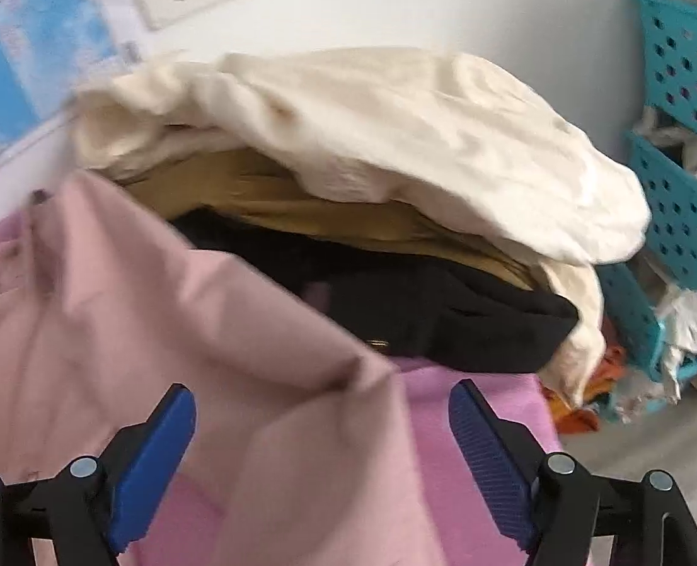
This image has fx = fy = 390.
[INFO] farther from viewpoint the surface at column 530, row 301 vs the surface at column 108, row 113: the surface at column 108, row 113
[INFO] closest to lens, the surface at column 377, row 196 or the surface at column 149, row 154: the surface at column 377, row 196
[INFO] the surface at column 321, row 384 depth: 183 mm
